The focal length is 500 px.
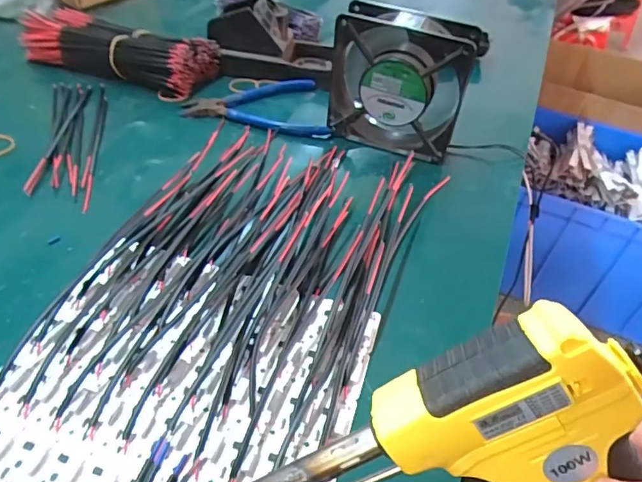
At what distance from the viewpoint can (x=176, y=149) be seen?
0.469 metres

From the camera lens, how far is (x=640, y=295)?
1.346 m

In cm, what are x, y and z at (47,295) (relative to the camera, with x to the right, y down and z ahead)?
(-18.0, 3.6, 33.1)

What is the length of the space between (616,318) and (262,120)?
1297 millimetres

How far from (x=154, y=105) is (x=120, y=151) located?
0.308ft

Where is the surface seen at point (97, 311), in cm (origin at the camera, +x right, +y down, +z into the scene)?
(-14.0, 4.4, 31.6)

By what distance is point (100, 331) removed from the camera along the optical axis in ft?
1.012

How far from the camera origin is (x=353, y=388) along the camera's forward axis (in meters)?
0.294

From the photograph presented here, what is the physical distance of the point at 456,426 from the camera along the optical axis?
17.2 cm

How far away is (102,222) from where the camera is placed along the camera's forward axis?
383mm

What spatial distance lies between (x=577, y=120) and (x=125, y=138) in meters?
1.577

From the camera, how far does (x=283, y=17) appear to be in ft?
1.865

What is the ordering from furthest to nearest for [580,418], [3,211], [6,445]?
[3,211] → [6,445] → [580,418]

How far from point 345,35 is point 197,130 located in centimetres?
16.9

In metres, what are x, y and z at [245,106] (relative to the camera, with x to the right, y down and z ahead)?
(-0.079, -0.141, 0.535)

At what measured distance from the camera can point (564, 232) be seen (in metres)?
1.309

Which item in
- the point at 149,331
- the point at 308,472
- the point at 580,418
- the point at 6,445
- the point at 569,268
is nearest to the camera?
the point at 580,418

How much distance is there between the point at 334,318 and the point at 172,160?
22.2 cm

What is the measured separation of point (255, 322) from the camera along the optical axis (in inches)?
12.68

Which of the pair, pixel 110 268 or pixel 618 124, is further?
pixel 618 124

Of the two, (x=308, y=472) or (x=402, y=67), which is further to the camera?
(x=402, y=67)

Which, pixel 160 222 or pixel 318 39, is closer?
pixel 160 222

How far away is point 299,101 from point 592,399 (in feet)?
1.546
